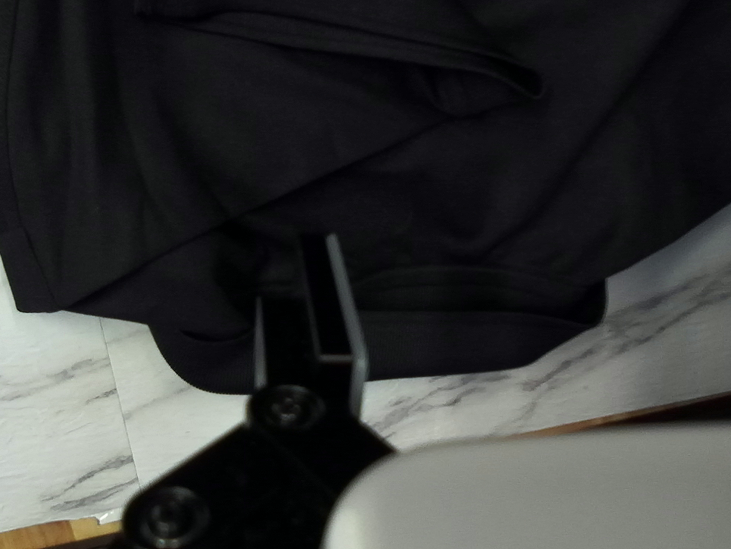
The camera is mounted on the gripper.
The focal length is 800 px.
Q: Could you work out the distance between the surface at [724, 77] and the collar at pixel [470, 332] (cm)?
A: 14.7
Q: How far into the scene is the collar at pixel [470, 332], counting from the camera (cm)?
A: 34.4
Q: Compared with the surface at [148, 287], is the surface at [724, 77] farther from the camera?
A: yes
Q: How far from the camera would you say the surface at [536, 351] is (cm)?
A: 35.8
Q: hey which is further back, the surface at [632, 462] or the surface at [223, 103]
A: surface at [223, 103]
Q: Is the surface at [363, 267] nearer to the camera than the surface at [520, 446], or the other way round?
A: surface at [520, 446]
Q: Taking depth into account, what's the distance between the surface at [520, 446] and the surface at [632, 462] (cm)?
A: 1.0
